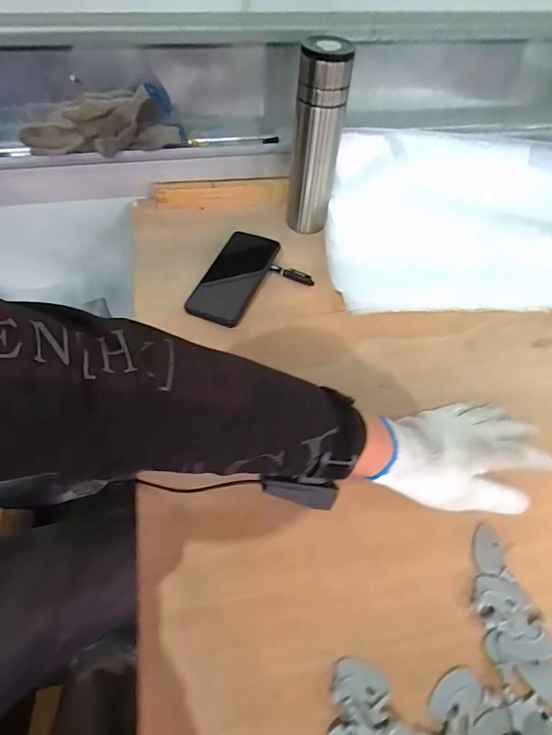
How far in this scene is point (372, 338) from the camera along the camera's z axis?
517 millimetres

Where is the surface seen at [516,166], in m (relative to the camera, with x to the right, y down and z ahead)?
(0.381, -0.318, 0.641)

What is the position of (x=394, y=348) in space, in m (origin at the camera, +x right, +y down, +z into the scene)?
(0.149, -0.025, 0.510)

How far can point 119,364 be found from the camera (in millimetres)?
224

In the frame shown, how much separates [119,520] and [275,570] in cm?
21.1

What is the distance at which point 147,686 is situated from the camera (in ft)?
1.008

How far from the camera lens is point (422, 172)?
0.616m

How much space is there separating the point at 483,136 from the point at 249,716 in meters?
0.812

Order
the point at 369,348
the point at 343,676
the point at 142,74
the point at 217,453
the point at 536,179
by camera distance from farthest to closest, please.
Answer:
1. the point at 536,179
2. the point at 142,74
3. the point at 369,348
4. the point at 343,676
5. the point at 217,453

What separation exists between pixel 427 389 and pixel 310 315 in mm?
175

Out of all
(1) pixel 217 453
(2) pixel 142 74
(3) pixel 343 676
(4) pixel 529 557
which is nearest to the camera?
(1) pixel 217 453

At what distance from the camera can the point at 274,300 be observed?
0.551 m

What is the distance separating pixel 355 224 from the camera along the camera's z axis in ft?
2.057

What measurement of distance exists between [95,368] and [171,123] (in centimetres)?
52.0

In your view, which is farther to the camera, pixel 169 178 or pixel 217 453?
pixel 169 178

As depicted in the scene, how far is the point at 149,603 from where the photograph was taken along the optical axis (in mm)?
336

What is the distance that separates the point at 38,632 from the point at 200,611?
0.619 ft

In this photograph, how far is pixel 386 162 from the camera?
0.621m

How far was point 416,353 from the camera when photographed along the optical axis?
507mm

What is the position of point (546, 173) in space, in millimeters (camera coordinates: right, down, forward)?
(442, -317, 660)

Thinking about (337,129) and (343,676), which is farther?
(337,129)

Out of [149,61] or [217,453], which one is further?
[149,61]

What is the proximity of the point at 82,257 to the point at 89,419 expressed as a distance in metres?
0.583
